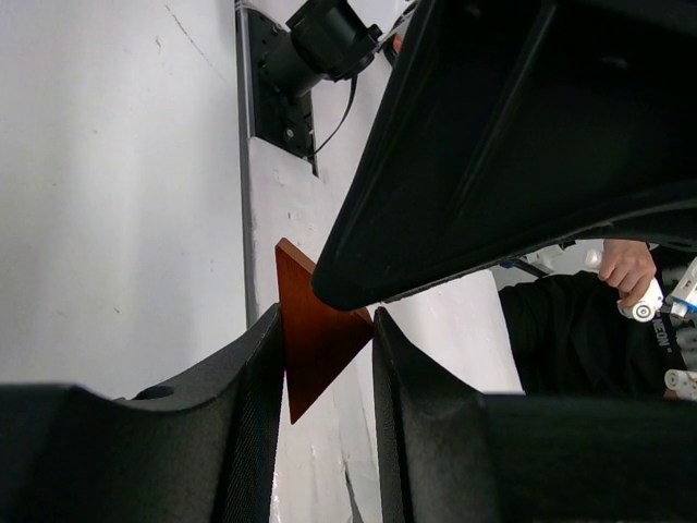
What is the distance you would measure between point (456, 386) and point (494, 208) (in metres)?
0.038

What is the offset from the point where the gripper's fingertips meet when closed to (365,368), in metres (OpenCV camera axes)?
(0.027, 0.102, 0.339)

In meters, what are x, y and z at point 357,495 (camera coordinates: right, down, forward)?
(0.011, 0.223, 0.409)

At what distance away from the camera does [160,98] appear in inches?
15.36

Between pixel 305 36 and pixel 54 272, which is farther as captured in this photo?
pixel 305 36

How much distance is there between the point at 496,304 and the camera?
2.740ft

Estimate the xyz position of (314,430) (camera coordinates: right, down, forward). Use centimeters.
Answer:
(-3.0, 15.4, 39.2)

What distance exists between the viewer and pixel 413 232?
96 millimetres

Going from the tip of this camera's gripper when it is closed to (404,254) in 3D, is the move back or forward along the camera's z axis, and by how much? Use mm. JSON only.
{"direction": "back", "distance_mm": 52}

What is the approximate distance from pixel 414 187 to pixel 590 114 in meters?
0.038

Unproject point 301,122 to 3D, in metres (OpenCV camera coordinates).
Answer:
(-0.056, -0.175, 0.524)

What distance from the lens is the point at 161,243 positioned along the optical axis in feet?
1.124

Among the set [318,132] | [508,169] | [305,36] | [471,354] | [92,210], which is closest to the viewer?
[508,169]

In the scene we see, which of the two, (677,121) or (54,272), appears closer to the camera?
(677,121)

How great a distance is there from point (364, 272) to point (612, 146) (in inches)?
2.26

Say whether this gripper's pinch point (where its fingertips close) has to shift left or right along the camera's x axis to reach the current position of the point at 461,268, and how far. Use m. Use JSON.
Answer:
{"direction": "right", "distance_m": 0.031}

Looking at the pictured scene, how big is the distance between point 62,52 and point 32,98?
2.21 inches

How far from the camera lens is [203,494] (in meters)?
0.068

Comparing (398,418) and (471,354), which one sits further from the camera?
(471,354)

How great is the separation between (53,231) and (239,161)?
0.639 ft

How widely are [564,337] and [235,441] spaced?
914mm

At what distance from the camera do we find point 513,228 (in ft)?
0.292

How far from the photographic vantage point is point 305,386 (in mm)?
139

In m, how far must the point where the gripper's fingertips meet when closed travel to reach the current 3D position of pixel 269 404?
0.044

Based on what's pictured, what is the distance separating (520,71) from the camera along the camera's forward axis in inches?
3.19

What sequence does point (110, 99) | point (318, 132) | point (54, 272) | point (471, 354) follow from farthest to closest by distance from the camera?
point (471, 354), point (318, 132), point (110, 99), point (54, 272)

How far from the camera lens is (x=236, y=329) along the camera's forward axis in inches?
14.53
